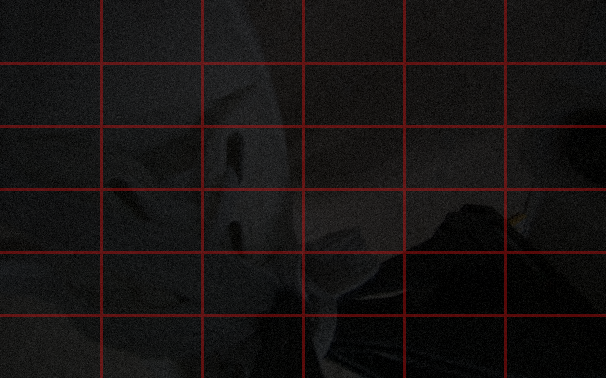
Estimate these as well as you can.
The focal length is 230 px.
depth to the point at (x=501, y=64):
0.256 meters
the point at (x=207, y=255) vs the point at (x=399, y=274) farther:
the point at (x=399, y=274)
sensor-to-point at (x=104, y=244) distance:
0.061 meters
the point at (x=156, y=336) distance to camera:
0.070 meters
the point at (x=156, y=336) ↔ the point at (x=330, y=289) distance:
0.061 meters
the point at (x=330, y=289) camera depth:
0.090 meters
